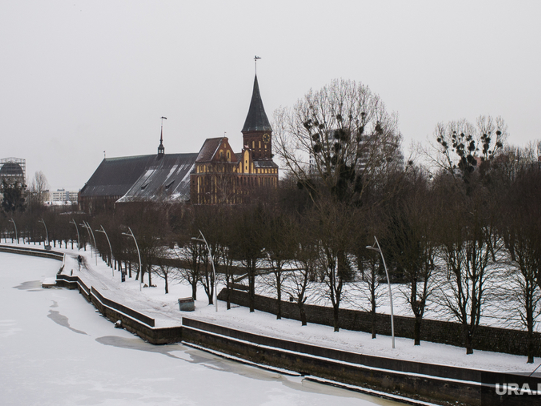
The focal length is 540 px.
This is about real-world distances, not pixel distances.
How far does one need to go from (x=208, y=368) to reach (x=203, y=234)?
1844 centimetres

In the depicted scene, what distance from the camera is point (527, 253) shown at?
23938 mm

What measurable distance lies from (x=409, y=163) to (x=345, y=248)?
51.4 ft

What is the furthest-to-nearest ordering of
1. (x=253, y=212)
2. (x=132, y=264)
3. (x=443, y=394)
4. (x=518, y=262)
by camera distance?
(x=132, y=264), (x=253, y=212), (x=518, y=262), (x=443, y=394)

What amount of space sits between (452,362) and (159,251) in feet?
114

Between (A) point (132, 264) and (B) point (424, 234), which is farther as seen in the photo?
(A) point (132, 264)

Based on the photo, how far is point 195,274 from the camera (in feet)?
138

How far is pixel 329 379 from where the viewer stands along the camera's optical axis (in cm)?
2383

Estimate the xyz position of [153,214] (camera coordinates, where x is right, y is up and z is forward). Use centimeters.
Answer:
(-1541, -153, 7125)

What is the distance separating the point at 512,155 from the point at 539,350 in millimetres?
33036

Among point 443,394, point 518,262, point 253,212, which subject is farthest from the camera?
point 253,212

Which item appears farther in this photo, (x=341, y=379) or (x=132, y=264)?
(x=132, y=264)

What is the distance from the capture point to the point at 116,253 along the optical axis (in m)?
60.1

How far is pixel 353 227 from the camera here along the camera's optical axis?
3341 centimetres

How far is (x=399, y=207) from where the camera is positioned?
129ft

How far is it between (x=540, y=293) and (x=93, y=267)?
5795 cm

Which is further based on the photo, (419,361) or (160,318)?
(160,318)

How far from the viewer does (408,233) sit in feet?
94.7

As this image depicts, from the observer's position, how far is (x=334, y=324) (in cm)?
3123

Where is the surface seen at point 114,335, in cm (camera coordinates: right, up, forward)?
(-997, -843, 3462)

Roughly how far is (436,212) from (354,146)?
11952 millimetres

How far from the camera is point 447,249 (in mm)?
27297

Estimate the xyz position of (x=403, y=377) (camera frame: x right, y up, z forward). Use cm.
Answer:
(522, -687, 2138)
